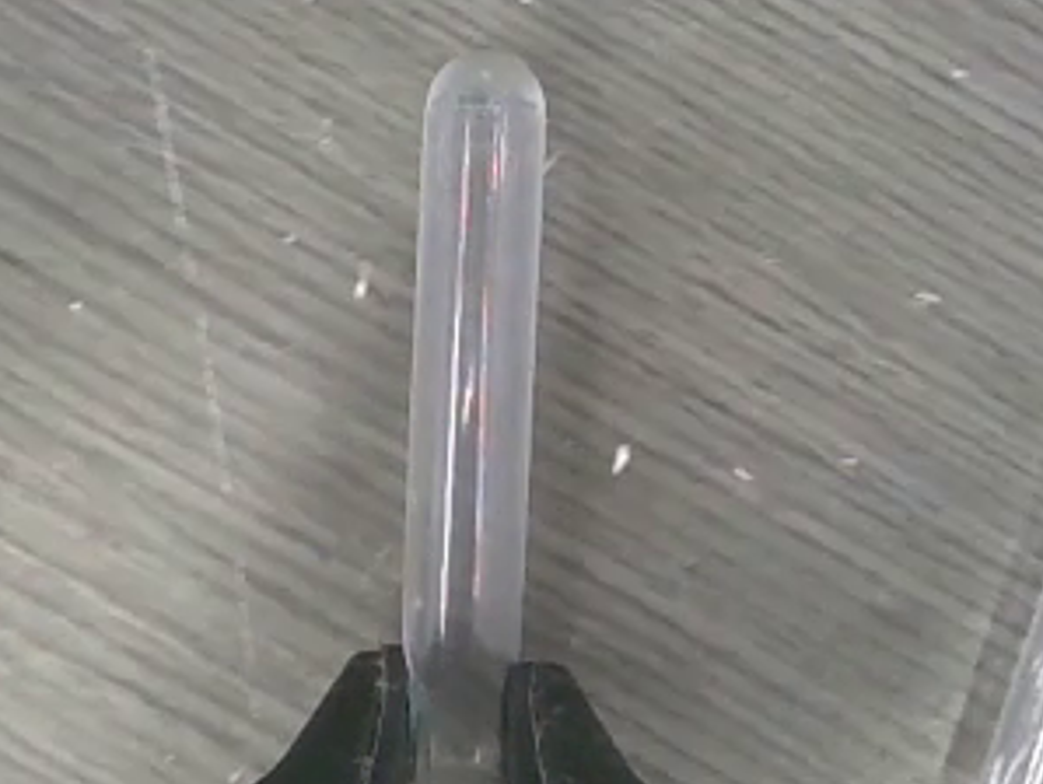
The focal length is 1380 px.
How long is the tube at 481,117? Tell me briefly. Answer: Maybe 7.8 cm.
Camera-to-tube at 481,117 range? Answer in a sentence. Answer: That's 14.7 cm.
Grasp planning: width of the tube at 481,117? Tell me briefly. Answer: Just about 1.3 cm.
